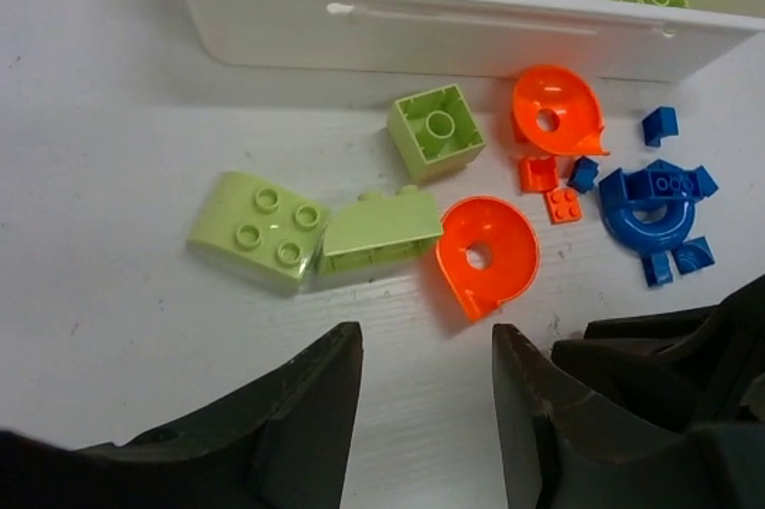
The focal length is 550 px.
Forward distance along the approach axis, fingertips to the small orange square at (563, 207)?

11.5 centimeters

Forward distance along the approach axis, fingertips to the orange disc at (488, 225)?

9.0 centimeters

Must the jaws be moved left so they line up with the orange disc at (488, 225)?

Nope

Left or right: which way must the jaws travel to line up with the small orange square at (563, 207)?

Right

